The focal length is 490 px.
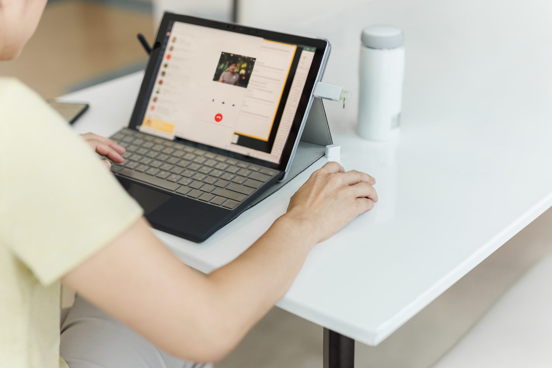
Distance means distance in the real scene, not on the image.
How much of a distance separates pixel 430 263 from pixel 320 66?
37cm

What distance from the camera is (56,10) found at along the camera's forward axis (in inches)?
202

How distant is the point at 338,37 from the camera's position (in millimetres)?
1521

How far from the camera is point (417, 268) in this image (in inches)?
25.1

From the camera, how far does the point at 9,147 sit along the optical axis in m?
0.41

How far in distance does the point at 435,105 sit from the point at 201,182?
1.93 ft

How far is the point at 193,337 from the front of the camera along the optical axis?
0.49 meters

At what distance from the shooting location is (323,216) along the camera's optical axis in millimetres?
687

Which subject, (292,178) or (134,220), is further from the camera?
(292,178)

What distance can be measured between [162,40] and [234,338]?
67cm

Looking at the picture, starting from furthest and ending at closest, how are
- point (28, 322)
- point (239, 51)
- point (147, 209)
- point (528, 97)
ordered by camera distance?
point (528, 97), point (239, 51), point (147, 209), point (28, 322)

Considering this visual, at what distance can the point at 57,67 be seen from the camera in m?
3.70

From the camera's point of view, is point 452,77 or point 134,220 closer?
point 134,220

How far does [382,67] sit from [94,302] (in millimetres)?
684

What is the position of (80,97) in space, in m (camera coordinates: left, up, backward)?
(0.49, 0.21, -1.21)

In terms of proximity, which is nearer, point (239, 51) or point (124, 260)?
point (124, 260)

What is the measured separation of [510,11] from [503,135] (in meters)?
0.89

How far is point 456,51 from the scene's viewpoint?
1.38 meters

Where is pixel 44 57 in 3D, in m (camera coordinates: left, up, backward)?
(1.84, 1.00, -3.87)

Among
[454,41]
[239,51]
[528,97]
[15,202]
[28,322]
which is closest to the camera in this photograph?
[15,202]

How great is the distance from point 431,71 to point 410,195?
1.96 ft

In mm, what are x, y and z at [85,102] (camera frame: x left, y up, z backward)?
(461, 198, -1186)

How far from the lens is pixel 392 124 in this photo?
0.97 m
